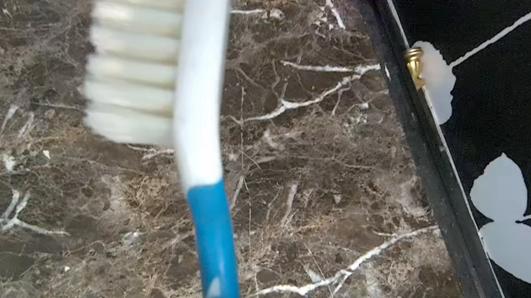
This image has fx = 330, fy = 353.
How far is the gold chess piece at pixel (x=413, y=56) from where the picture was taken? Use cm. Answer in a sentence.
Along the camera's viewing axis, the gold chess piece at pixel (x=413, y=56) is 41.1 cm out.

